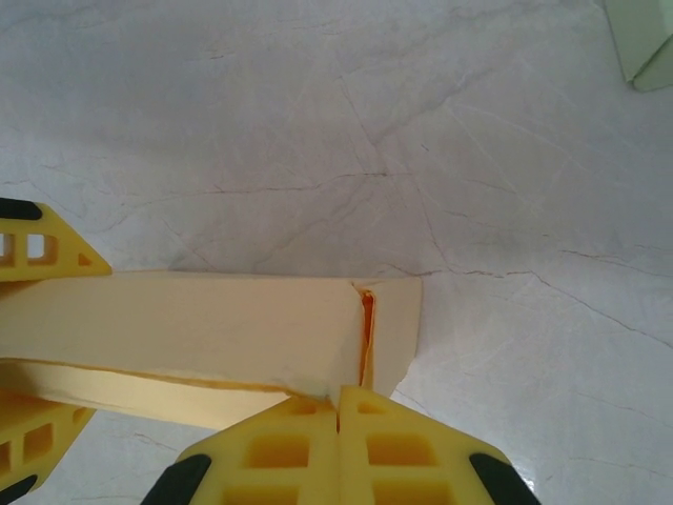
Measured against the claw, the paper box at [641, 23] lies right.
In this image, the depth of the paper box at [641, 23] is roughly 15.0 cm.
